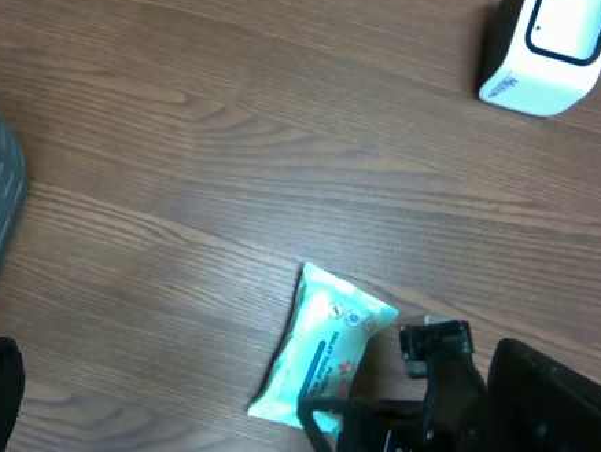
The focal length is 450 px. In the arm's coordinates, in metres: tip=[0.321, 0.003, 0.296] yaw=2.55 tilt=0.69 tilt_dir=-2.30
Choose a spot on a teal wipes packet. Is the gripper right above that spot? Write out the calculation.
Teal wipes packet: at (339, 315)
Where the gripper would land: (207, 323)
Gap right in the image ≈ 0.108 m
Gap up in the image ≈ 0.008 m
Image right, in the arm's axes = (cos(yaw), sin(yaw)) = (cos(2.55), sin(2.55)) = (-0.830, 0.558)
Image up, in the arm's axes = (-sin(yaw), cos(yaw)) = (-0.558, -0.830)
Move = gap right × image right + gap up × image up = 0.108 × (-0.830, 0.558) + 0.008 × (-0.558, -0.830) = (-0.094, 0.054) m
New position = tip + move = (0.321, 0.003) + (-0.094, 0.054) = (0.227, 0.057) m
Distance to move = √((-0.094)² + 0.054²) = 0.108 m
Lined up (within 0.02 m)? 0.108 ≥ 0.02, so no
